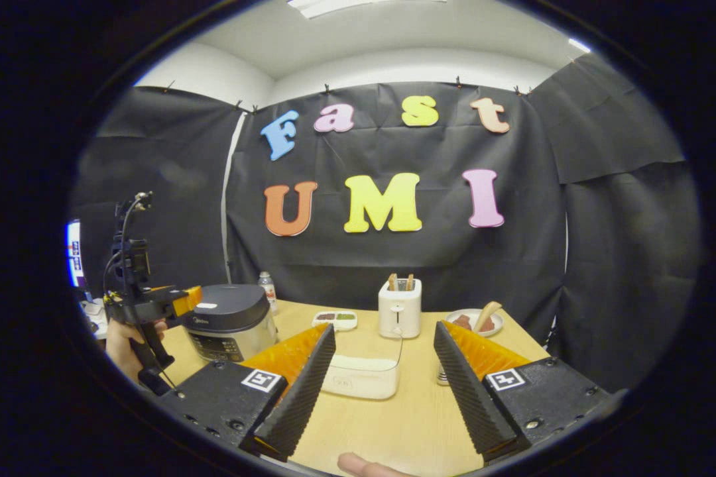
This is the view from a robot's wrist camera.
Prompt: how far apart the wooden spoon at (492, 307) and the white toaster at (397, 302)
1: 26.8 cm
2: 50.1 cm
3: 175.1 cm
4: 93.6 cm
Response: 1

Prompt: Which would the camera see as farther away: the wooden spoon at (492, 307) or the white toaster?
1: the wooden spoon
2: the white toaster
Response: 2

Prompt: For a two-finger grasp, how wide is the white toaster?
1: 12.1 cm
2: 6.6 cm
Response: 1

